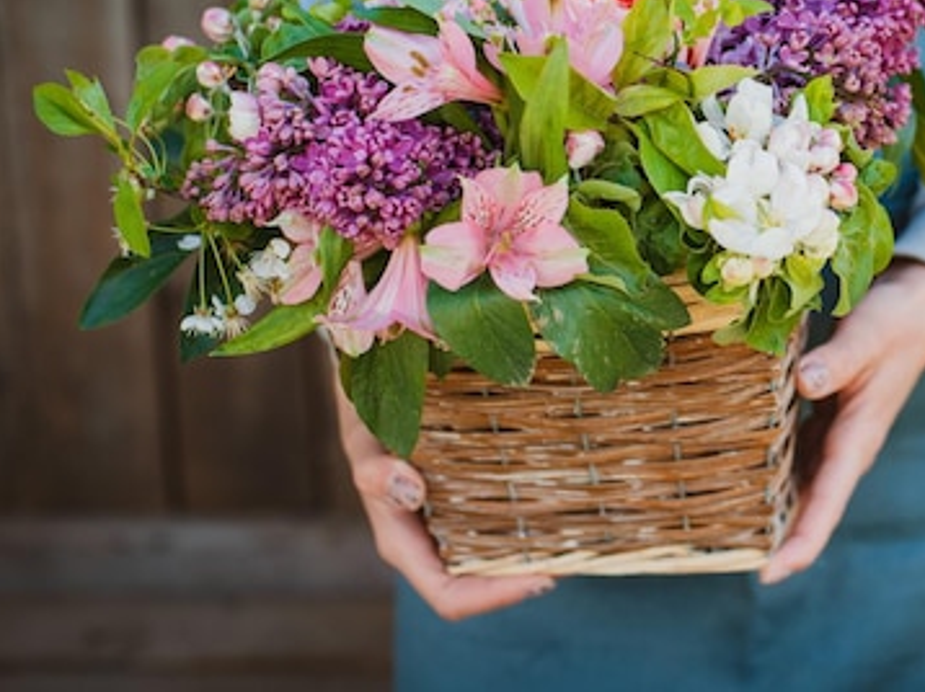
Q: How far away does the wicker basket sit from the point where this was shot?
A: around 1243 millimeters
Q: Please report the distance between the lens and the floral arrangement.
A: around 1127 millimeters
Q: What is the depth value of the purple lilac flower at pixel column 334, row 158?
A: around 1127 millimeters
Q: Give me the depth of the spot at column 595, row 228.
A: around 1156 millimeters
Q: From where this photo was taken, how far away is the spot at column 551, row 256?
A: around 1141 millimeters
